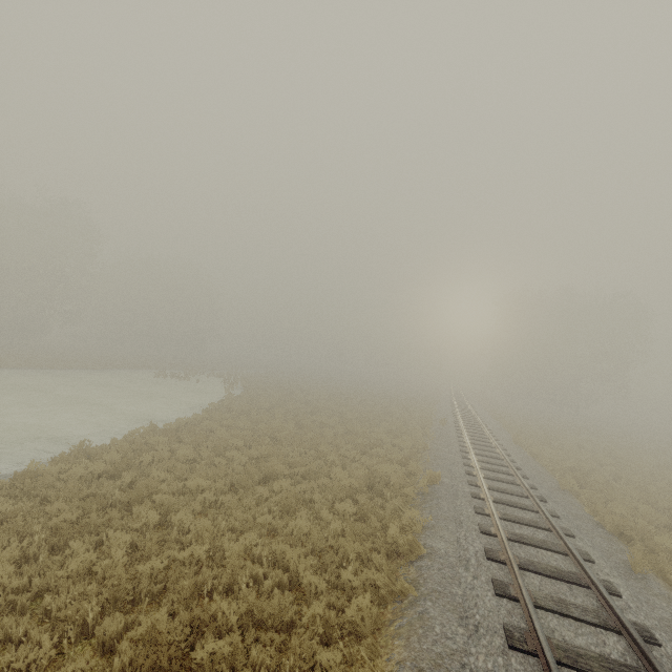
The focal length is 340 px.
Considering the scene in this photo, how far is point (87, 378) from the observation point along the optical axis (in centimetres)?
2903

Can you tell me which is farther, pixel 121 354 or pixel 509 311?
pixel 509 311

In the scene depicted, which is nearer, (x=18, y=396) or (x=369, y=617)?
(x=369, y=617)

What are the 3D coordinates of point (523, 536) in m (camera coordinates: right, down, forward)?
(4.82, 5.14, 8.63)

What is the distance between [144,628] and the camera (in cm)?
481

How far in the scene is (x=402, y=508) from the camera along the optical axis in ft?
33.3

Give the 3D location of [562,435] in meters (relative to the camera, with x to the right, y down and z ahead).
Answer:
(18.50, 8.11, 27.47)

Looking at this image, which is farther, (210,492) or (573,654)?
(210,492)

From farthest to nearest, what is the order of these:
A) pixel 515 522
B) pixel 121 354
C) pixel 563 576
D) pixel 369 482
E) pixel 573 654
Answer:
pixel 121 354 > pixel 369 482 > pixel 515 522 > pixel 563 576 > pixel 573 654

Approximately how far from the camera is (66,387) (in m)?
24.6

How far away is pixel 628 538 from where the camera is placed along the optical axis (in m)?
10.4

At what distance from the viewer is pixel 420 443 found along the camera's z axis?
1869 centimetres

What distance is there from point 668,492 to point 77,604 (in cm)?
2177

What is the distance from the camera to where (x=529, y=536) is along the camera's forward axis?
868 cm

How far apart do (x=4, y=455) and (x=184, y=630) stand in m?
11.7

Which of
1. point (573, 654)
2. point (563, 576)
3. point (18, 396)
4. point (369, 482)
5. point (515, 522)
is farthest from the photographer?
point (18, 396)

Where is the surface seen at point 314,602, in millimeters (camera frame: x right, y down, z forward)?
(-389, 4812, 6074)
